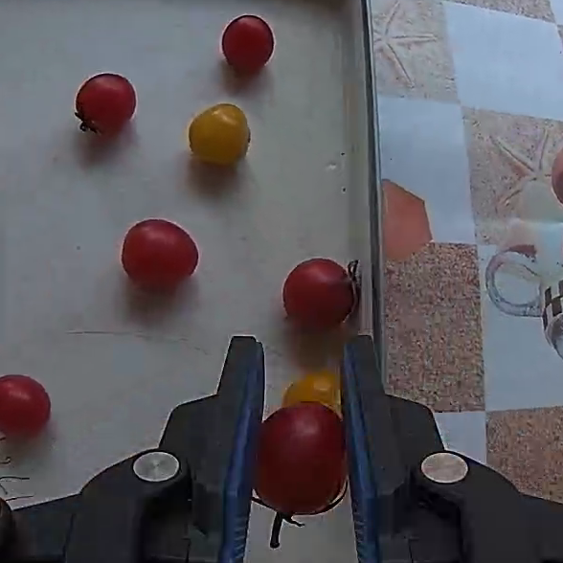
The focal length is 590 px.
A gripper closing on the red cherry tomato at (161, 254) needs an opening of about 2.4 centimeters.
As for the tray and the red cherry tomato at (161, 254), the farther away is the tray.
